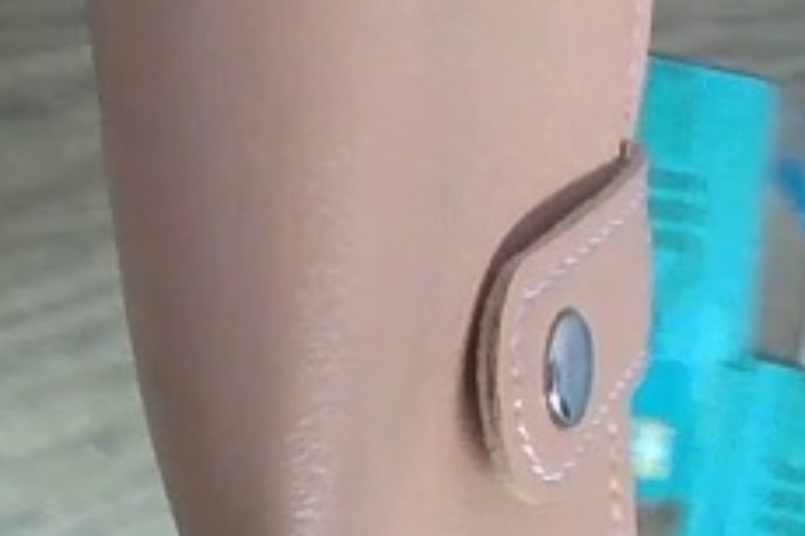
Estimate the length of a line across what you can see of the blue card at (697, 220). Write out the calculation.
Actual size ≈ 8.6 cm
Edges: (677, 497), (709, 68)
Size in the image = √((709 - 677)² + (497 - 68)²) = 430 px
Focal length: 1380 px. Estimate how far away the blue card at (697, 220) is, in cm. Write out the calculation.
Distance from the camera = focal length × actual size / size in the image = 1380 × 8.6 / 430 = 27.6 cm
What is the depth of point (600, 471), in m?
0.11
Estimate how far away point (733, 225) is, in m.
0.28
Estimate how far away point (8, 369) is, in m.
0.19
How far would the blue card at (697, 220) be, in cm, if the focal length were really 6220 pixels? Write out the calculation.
Distance from the camera = focal length × actual size / size in the image = 6220 × 8.6 / 430 = 124.4 cm
